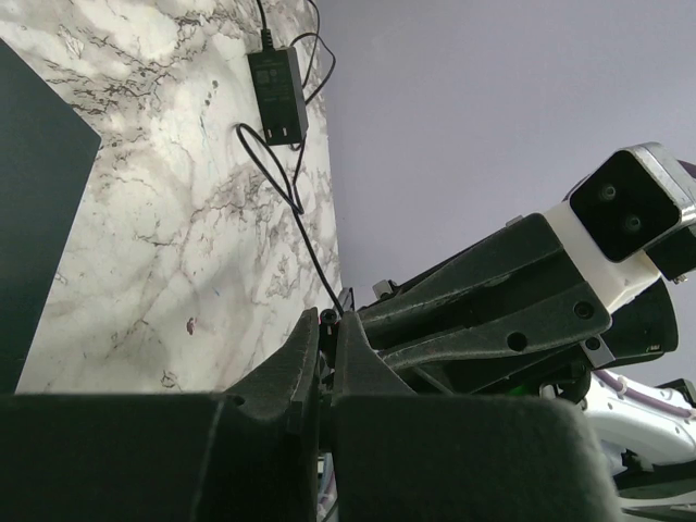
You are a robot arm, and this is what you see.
[request] Tell me the distance from the camera to the point at x=138, y=326. (in centimeters)
[reply] 19.2 cm
[request] Which is nearer to us in this shot, the point at x=201, y=312 or the point at x=211, y=418?
[reply] the point at x=211, y=418
[request] For this image, determine the depth of the point at x=469, y=156. (in centimeters)
[reply] 64.9 cm
[request] Which of the point at x=408, y=221 and the point at x=547, y=284 is the camera farther from?
[reply] the point at x=408, y=221
[request] What's the distance to the point at x=505, y=158 from the camera position (centimeters)?
[reply] 64.3 cm
